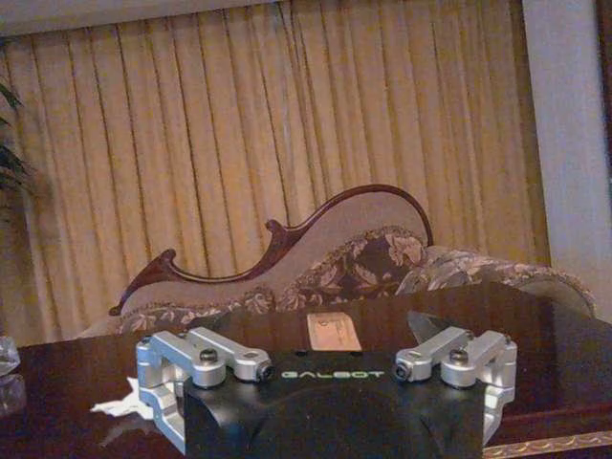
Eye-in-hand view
Could you estimate how far the scrap located at (x=334, y=335) is from the camera in meters? Number only. 0.51
In this picture, how far from the camera is the surface at (x=416, y=261) in meters? Number only. 1.64
camera distance: the surface at (x=486, y=55) less than the surface at (x=579, y=149)? Reply YES or NO. NO.
I want to know how far the surface at (x=25, y=113) is from the camera. In meters, please. Number only. 2.38
What depth does the camera see the surface at (x=108, y=195) at in meters? Number only. 2.42
What's the range from the camera to the surface at (x=180, y=70) in meters? Number only. 2.39
How far are the surface at (x=416, y=261) and the surface at (x=180, y=70) from each other in meters? Number only. 1.89
distance the surface at (x=579, y=149) and the scrap located at (x=334, y=335)
In meters, please. Number only. 1.89
